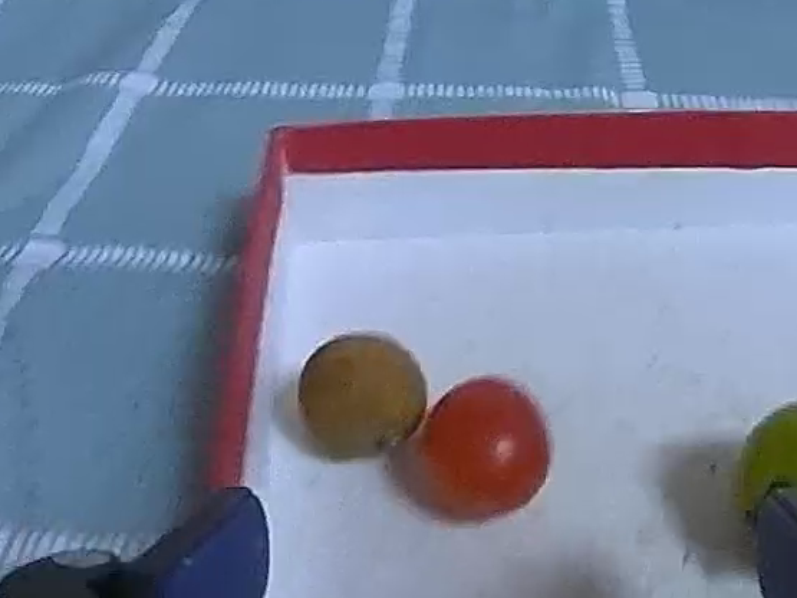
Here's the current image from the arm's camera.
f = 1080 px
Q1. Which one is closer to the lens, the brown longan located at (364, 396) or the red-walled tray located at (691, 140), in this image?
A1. brown longan

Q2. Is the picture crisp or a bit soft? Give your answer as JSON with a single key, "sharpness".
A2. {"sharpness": "a bit soft"}

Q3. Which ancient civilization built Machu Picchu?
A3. Machu Picchu was built by the Inca.

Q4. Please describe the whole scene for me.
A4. A shallow tray with a white inside and red edges sits on a blue-green cloth with white lines. In it are a brown round item and a shiny red one touching each other, with a green one partly in view at the right. Dark gripper fingers show at the bottom corners.

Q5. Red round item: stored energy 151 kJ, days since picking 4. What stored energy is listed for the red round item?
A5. 151 kJ

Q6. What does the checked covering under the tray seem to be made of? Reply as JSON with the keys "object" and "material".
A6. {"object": "checked covering", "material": "fabric"}

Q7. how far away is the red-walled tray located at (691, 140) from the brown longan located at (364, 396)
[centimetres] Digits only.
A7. 12.6

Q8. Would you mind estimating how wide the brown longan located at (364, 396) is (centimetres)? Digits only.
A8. 2.6

